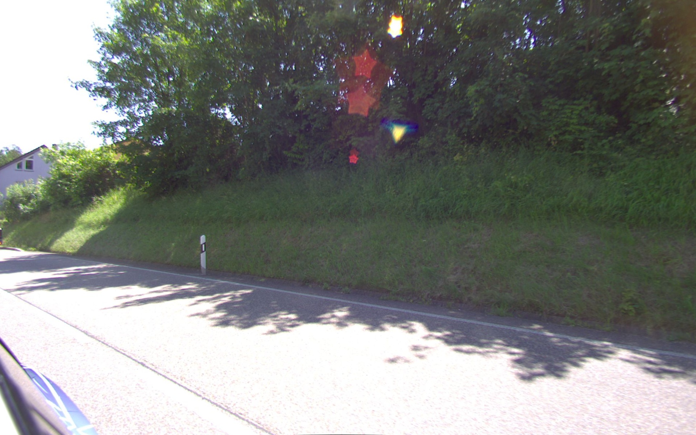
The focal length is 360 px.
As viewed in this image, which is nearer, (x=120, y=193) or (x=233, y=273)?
(x=233, y=273)

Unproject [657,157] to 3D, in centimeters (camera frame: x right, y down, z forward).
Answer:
(643, -117, 739)

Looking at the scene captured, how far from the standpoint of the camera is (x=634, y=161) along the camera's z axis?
7072mm

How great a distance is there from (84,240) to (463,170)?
18486mm

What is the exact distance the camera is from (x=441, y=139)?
1053cm

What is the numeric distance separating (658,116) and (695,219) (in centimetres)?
336

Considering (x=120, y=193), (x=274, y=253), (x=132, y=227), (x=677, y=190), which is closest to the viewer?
(x=677, y=190)

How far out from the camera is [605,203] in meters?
6.66

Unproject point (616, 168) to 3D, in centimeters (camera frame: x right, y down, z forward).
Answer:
(555, -93, 732)

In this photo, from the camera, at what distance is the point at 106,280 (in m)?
9.43

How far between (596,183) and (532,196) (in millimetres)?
1179

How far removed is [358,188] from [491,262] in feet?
16.1

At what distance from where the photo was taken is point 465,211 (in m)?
7.94

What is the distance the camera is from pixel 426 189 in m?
9.13

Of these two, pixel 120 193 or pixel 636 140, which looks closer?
pixel 636 140

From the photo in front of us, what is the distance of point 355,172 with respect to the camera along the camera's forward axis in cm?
1207

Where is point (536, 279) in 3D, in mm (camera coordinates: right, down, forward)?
(3192, 1006, 5948)

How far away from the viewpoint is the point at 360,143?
38.7 feet

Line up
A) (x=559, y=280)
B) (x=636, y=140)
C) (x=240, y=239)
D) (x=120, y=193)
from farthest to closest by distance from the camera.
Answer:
1. (x=120, y=193)
2. (x=240, y=239)
3. (x=636, y=140)
4. (x=559, y=280)

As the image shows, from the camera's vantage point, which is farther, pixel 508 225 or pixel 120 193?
pixel 120 193

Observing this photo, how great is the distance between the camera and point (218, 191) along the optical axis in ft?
52.7

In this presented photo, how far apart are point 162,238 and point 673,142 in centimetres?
1577

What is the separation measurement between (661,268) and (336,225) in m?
6.72
